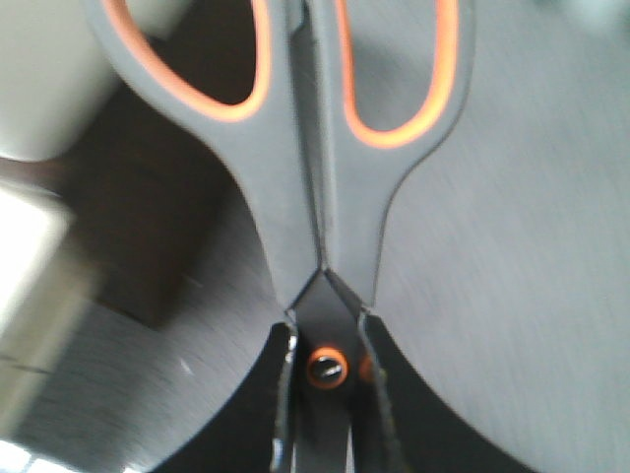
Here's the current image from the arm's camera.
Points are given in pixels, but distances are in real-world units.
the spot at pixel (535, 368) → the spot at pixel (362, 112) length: 26.9 cm.
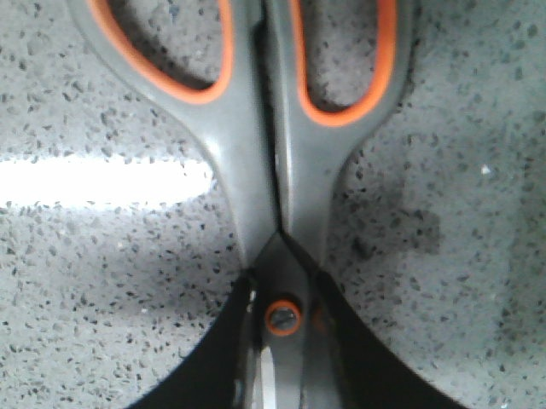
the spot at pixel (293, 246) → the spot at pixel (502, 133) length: 6.3 cm.
